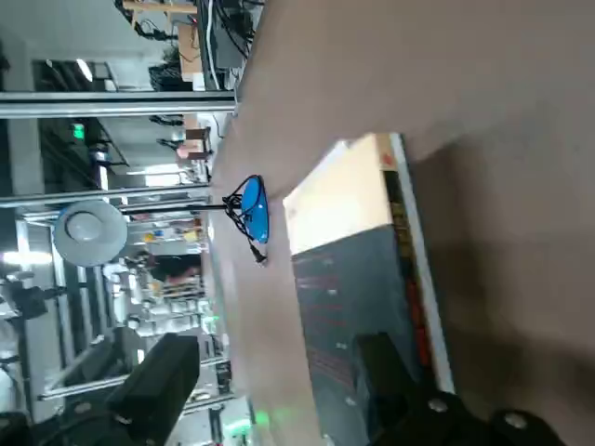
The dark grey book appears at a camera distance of 21.7 cm.
